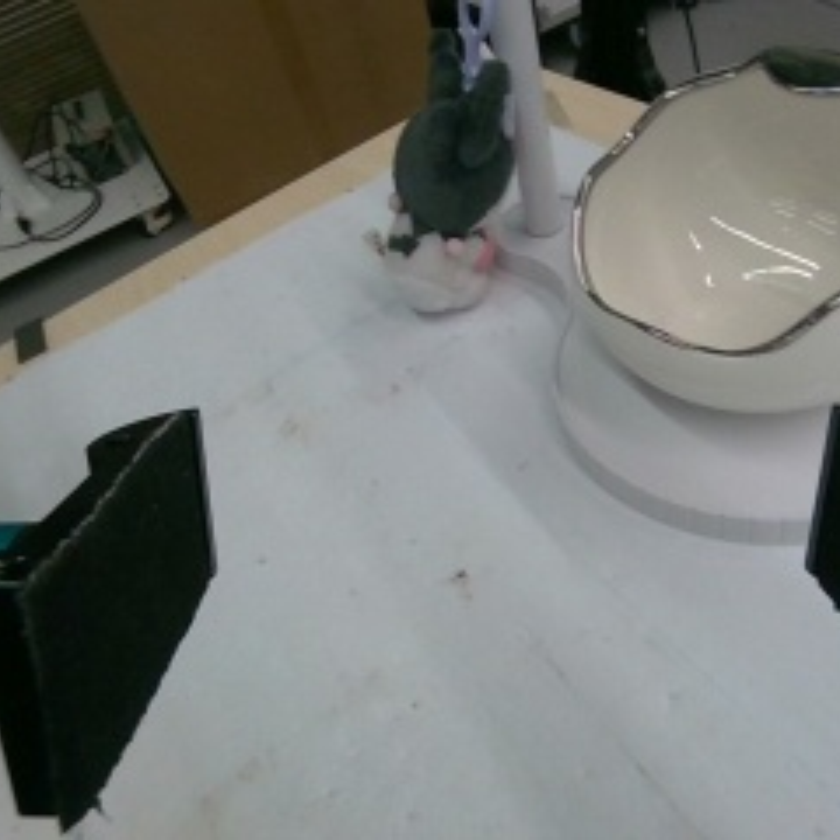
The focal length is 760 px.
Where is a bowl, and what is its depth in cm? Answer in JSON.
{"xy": [782, 229], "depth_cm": 31.8}
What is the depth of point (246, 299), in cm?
46.1
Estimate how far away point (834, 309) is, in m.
0.225
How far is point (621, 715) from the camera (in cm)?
24.4
